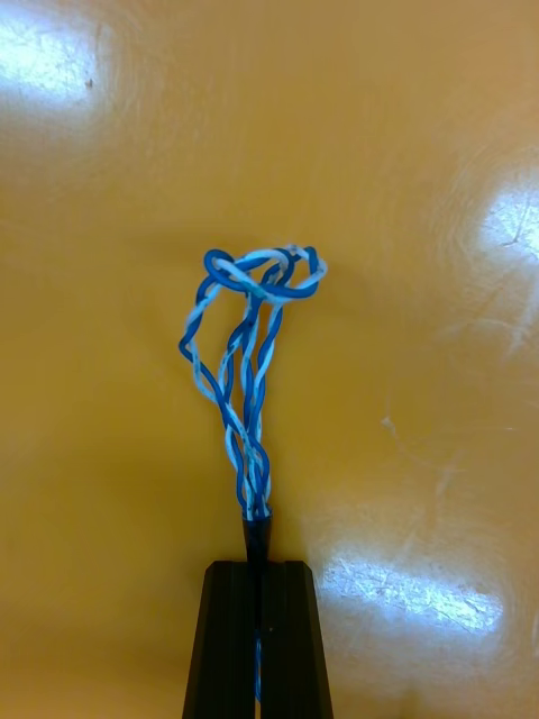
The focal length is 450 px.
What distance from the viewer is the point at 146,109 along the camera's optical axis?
0.240 feet

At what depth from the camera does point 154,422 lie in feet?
0.292

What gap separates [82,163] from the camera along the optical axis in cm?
7.6

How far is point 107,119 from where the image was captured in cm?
7.4

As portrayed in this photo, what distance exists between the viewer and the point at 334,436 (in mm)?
89

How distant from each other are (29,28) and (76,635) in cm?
12.6

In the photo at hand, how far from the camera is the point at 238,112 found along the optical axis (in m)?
0.073

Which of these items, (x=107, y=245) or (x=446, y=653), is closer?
(x=107, y=245)

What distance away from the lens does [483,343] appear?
0.084 metres

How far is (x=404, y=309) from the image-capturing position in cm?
8.2

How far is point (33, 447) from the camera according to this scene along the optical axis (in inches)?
3.58

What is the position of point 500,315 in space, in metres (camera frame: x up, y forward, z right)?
(0.008, 0.083, 0.045)

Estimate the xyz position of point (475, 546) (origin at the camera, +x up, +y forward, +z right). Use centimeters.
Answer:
(-4.2, 9.8, 4.8)

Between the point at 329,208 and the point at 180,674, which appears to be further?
the point at 180,674

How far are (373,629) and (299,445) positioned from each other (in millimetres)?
53

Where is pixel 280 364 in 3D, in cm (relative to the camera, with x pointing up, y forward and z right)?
(-0.1, 8.5, 0.4)

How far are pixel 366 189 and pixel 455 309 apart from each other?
28 millimetres

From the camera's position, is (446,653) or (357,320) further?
(446,653)

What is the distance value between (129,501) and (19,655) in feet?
0.182

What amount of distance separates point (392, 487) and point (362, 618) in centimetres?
3.6

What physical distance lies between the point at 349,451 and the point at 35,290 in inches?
2.69
